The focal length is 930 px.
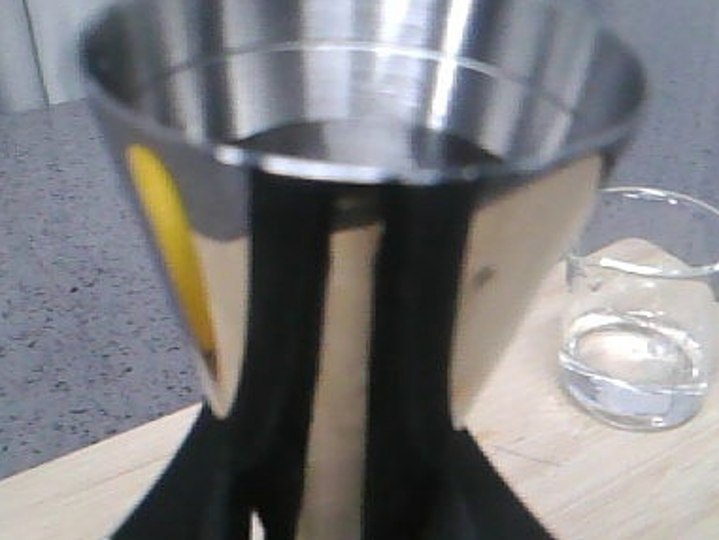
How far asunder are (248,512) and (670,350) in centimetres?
22.2

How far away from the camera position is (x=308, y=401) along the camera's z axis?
7.6 centimetres

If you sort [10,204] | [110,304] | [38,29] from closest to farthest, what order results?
[110,304]
[10,204]
[38,29]

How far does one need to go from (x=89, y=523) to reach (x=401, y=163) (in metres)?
0.199

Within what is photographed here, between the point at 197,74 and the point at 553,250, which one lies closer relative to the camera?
the point at 553,250

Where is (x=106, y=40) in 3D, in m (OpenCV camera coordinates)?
(-0.024, -0.021, 0.085)

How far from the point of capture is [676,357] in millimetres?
287

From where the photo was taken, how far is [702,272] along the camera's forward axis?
264mm

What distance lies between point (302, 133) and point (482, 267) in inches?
1.71

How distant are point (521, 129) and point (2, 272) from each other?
1.155 feet

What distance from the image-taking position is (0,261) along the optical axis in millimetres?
414

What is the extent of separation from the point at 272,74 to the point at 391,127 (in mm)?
15

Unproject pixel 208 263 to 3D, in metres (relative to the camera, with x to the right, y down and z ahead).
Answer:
(-0.011, 0.000, 0.069)

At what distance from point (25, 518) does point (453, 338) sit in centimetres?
22.9

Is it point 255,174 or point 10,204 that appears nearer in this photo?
point 255,174

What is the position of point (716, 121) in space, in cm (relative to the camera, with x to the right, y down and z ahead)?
(20.1, -8.4, 52.9)

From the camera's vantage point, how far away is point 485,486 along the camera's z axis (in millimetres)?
87

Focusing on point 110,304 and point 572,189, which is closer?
point 572,189

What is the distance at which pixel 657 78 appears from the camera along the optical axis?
58.6cm

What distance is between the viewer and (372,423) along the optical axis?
7.8 centimetres

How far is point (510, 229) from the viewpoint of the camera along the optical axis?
0.065 metres

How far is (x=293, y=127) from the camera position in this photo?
10.5cm

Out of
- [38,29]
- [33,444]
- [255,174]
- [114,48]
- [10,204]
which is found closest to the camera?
[255,174]
